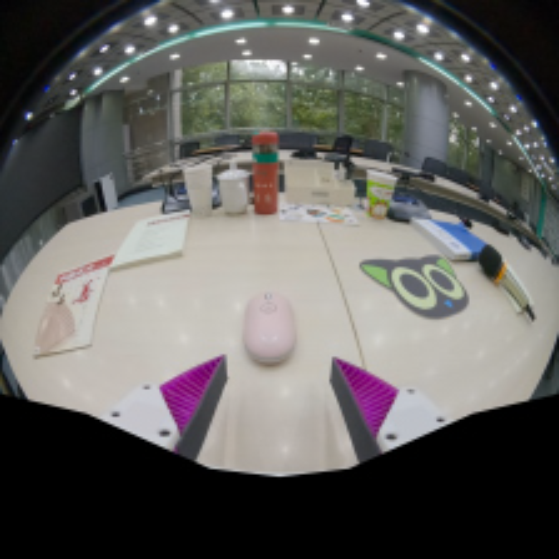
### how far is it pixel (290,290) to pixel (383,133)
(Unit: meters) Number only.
6.17

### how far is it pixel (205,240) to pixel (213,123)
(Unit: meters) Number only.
5.15

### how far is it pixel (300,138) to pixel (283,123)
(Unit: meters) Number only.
2.62

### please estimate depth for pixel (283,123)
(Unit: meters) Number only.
4.15

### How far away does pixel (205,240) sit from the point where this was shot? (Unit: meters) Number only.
0.45

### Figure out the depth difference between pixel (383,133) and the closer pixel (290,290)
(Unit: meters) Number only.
3.98

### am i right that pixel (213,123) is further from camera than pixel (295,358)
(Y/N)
Y

